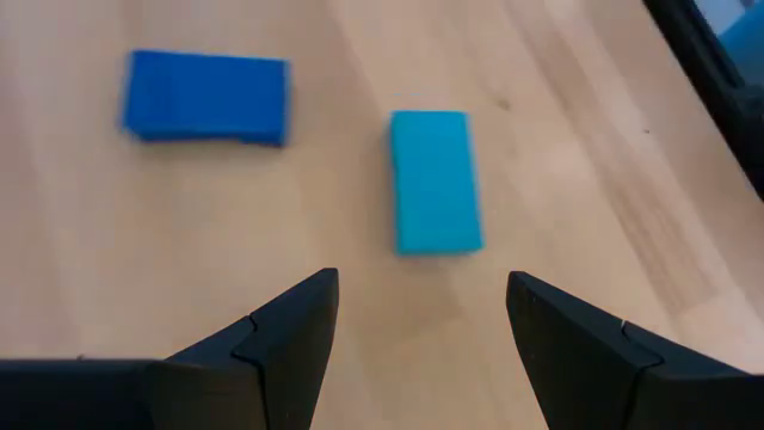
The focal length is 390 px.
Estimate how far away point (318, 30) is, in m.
0.187
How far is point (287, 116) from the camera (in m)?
0.162
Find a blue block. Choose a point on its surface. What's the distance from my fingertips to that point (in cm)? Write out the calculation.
Where the fingertips would meet: at (421, 286), depth ≈ 11.0 cm
Blue block: at (436, 195), depth ≈ 15.9 cm
Forward = object depth − fingertip depth = 15.9 − 11.0 = 4.9 cm
Right of the fingertips ≈ 1.1 cm
Down from the fingertips ≈ -2.9 cm
Straight-line distance = √(forward² + right² + down²) = √(4.9² + 1.1² + (-2.9)²) = 5.8 cm
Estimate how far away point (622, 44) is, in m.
0.222
